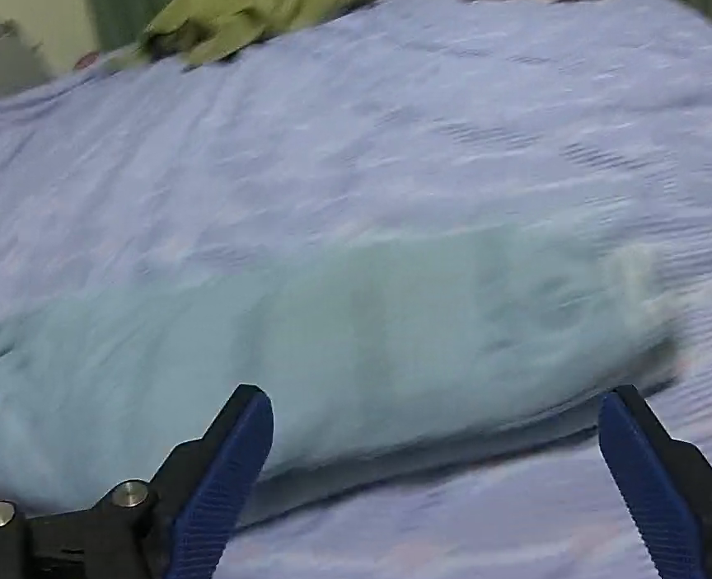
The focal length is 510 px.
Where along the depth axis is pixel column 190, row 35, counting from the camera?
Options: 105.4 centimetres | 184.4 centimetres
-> 105.4 centimetres
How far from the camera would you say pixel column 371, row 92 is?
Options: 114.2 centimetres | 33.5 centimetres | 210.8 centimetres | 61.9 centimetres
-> 61.9 centimetres
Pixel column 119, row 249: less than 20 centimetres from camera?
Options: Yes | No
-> No
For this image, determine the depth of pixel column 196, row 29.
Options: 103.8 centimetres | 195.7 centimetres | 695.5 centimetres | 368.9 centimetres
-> 103.8 centimetres
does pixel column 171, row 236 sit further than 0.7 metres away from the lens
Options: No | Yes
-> No
